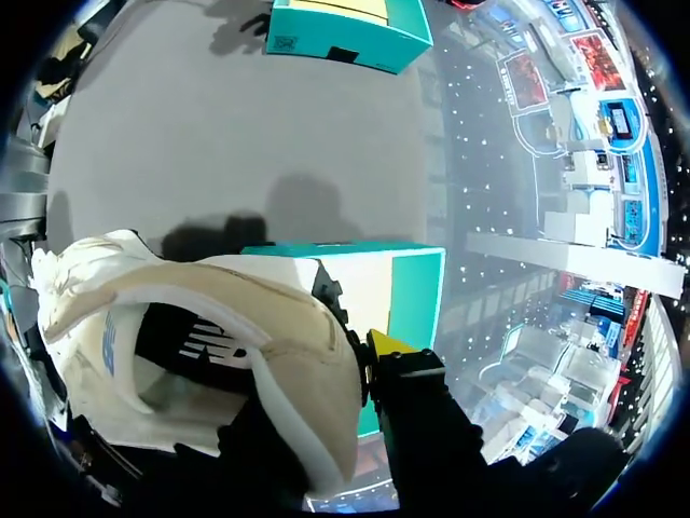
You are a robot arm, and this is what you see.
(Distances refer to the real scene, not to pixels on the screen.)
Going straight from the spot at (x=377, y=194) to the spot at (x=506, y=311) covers 64.8 centimeters.
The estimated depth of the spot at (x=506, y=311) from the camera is 66.4 centimeters.
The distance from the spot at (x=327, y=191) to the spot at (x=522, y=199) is 69.0 centimeters.
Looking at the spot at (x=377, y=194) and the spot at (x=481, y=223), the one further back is the spot at (x=481, y=223).
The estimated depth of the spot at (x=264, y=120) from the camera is 34.4 centimeters.
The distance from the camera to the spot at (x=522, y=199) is 62.6 centimeters.
